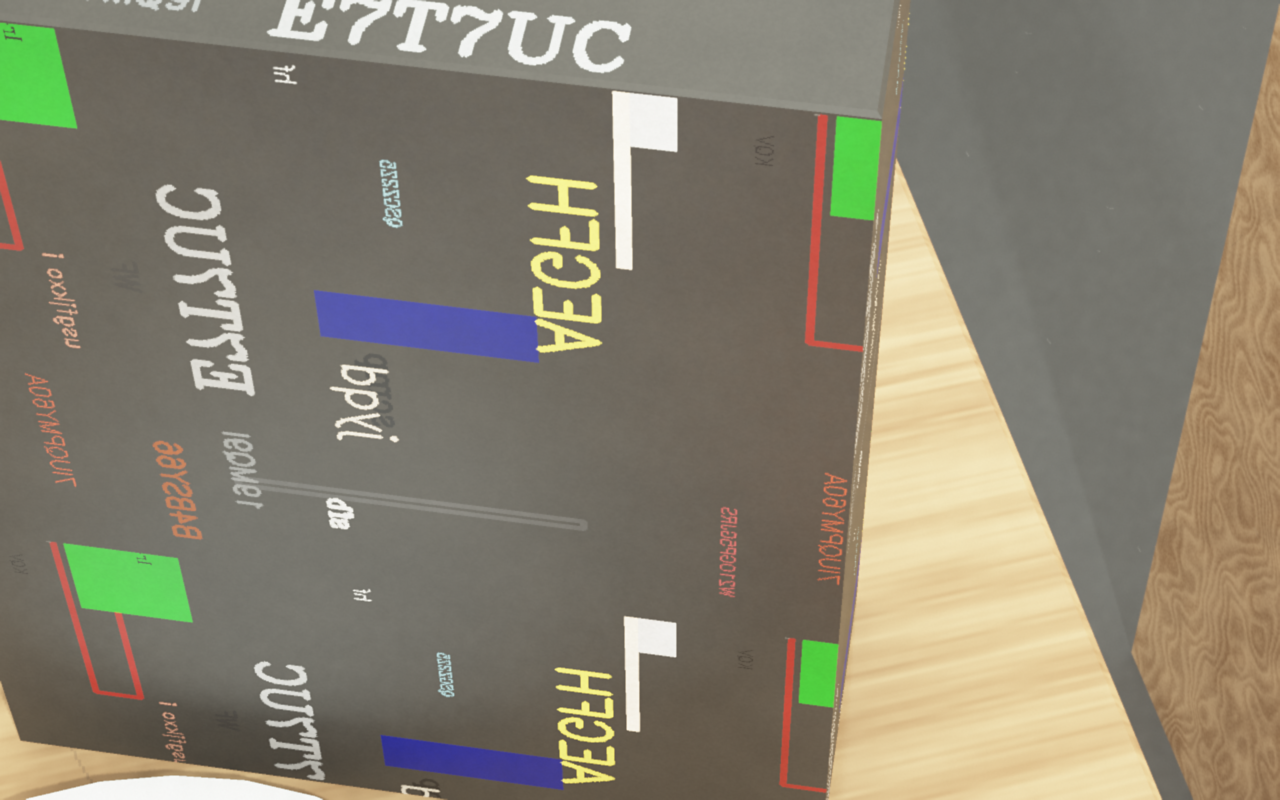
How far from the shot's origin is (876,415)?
2.164 feet

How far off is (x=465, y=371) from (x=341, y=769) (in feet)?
0.462

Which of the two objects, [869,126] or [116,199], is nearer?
[869,126]

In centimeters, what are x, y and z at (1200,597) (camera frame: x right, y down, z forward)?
(27.6, 9.7, 145.5)

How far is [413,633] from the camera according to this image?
1.810 ft

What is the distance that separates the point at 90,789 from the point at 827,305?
210 mm

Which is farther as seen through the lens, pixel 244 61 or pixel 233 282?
pixel 233 282

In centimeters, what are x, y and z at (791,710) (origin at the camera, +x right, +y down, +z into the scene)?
(2.8, 5.8, 55.2)

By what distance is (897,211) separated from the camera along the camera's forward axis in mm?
696

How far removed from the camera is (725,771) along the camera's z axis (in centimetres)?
57.3

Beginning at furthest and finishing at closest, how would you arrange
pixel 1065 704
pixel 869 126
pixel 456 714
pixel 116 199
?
pixel 1065 704 → pixel 456 714 → pixel 116 199 → pixel 869 126

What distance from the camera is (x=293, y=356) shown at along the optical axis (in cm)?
48.9

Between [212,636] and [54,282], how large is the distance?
0.341ft

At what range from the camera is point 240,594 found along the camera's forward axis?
55.1cm

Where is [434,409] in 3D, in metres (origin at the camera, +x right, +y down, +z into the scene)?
(-0.034, 0.002, 0.495)

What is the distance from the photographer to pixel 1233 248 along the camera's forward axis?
1.311 m

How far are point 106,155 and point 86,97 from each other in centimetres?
1.3

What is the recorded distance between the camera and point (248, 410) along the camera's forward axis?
50.4cm

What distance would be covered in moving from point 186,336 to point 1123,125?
1392 millimetres

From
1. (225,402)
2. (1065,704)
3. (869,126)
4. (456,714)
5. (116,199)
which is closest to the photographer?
(869,126)

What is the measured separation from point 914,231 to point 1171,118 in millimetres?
1170

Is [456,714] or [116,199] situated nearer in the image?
[116,199]

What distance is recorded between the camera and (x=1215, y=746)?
4.852 ft
